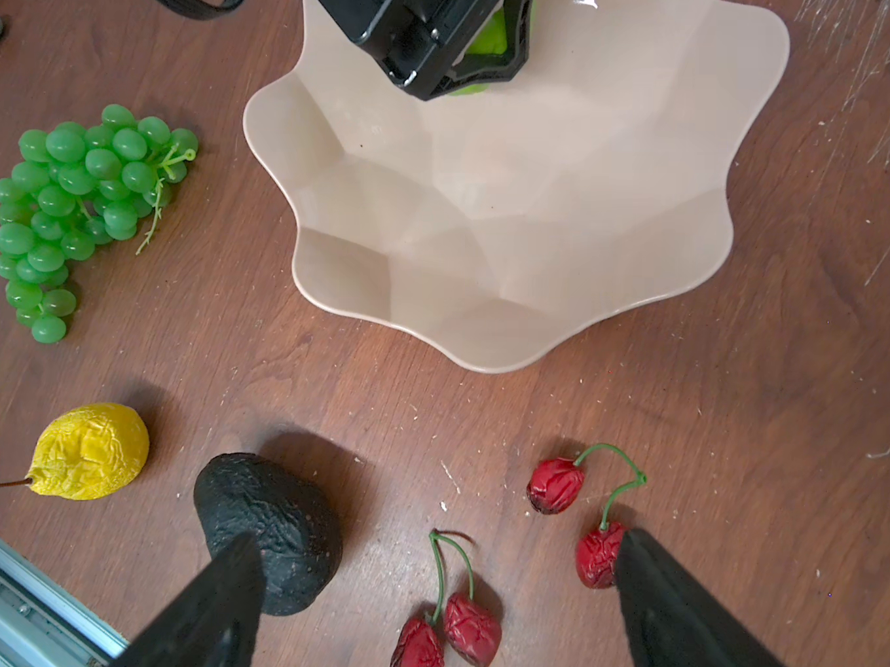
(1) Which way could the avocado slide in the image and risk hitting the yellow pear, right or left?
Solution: left
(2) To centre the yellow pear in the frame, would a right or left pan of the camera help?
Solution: left
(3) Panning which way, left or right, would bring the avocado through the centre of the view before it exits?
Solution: left
